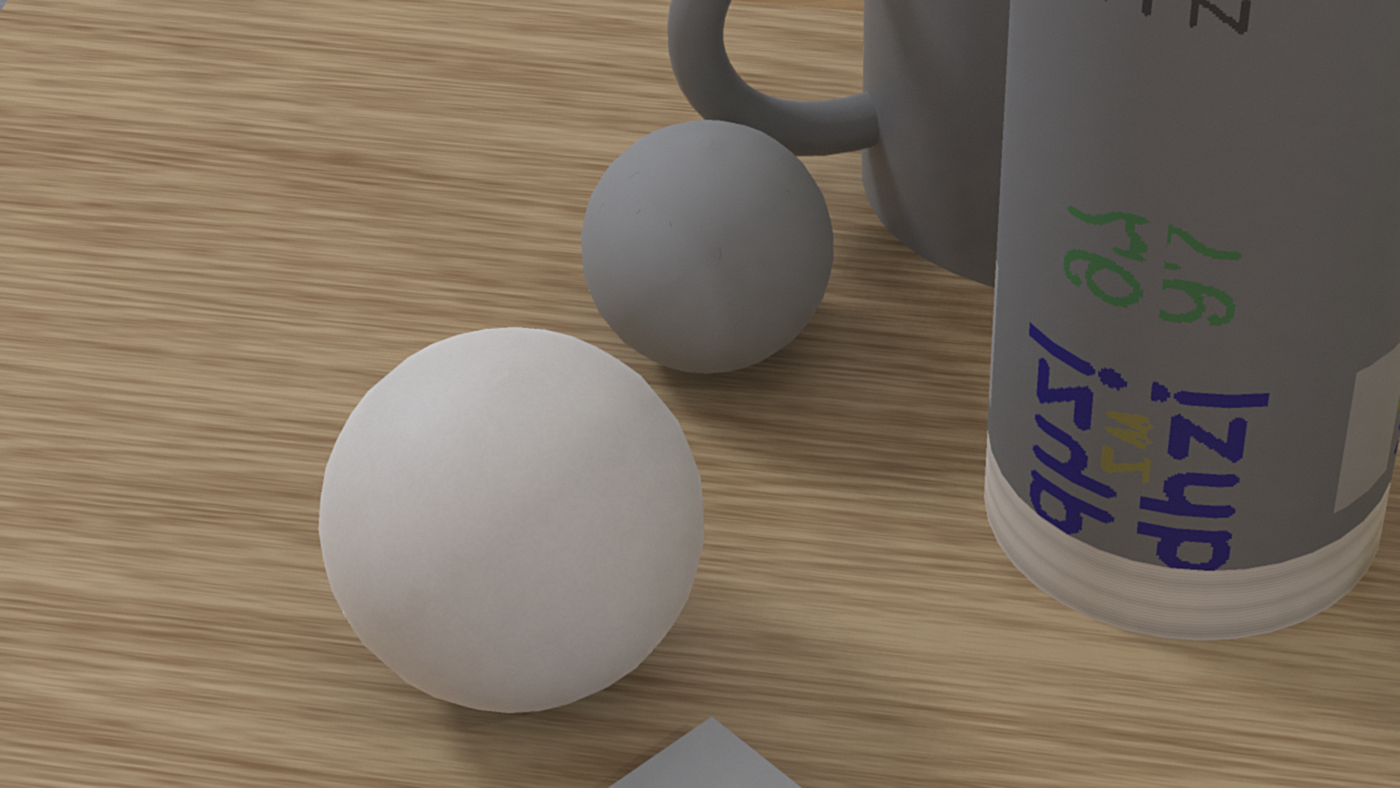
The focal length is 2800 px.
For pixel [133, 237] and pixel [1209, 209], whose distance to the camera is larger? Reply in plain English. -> Pixel [133, 237] sits farther back.
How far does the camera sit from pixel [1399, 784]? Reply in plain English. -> 40.8 cm, roughly.
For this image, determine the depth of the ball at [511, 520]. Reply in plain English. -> 38.6 cm or so.
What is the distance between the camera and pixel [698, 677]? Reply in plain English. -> 42.8 cm, roughly.
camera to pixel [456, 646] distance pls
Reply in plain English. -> Roughly 39.2 cm from the viewpoint.
